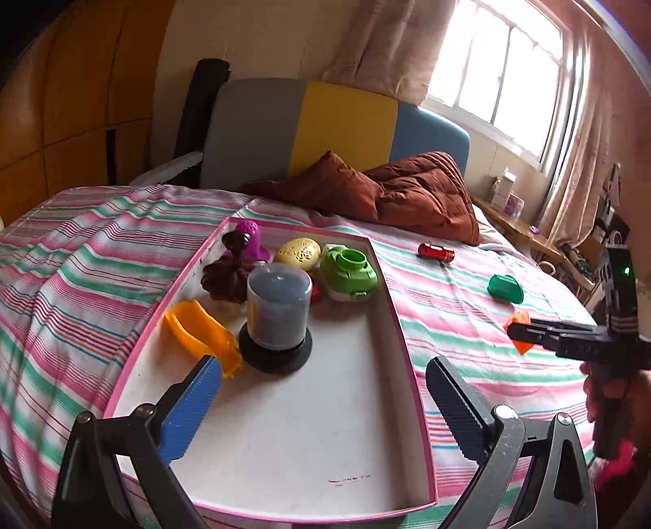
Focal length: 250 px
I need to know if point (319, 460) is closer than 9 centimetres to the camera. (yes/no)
No.
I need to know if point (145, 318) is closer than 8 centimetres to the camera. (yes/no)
No.
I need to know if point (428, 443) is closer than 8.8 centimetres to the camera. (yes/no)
No.
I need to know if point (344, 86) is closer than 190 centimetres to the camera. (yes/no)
Yes.
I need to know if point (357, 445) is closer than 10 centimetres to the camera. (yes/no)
No.
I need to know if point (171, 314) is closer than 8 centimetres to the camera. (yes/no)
No.
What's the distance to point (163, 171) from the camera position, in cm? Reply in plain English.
It's about 62.0 centimetres away.
